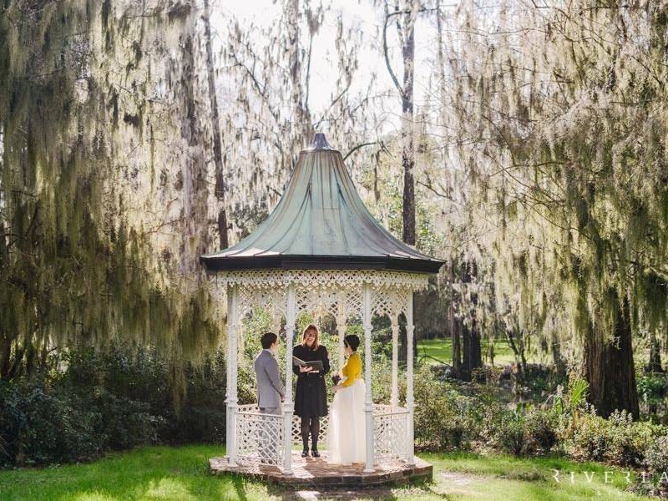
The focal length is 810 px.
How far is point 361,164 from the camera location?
725 inches

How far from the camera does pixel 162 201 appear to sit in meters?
13.2

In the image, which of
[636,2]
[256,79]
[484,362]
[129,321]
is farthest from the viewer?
[484,362]

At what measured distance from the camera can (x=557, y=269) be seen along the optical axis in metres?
10.4

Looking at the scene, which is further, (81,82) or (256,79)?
(256,79)

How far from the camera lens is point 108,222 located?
10.6 metres

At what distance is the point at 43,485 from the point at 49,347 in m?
3.44

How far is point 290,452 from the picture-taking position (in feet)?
29.0

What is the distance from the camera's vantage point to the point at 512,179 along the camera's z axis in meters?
10.8

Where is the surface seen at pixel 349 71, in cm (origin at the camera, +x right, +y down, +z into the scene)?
(35, -401, 1812)

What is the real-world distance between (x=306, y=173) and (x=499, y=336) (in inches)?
562

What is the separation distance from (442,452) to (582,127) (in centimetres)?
527

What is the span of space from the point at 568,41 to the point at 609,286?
3007mm

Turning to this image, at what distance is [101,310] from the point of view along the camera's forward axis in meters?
10.7

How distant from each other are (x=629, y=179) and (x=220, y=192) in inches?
384

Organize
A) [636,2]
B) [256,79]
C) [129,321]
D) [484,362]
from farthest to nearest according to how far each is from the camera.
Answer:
1. [484,362]
2. [256,79]
3. [129,321]
4. [636,2]

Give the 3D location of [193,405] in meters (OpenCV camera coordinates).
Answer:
(-2.21, 2.43, 12.76)

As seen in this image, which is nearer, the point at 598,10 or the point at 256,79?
the point at 598,10

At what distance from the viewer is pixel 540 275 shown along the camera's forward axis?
1105cm

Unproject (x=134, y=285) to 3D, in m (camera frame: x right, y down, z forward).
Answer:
(-2.68, 0.48, 10.89)

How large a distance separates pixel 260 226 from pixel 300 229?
2.46 feet

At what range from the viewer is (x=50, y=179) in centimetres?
966
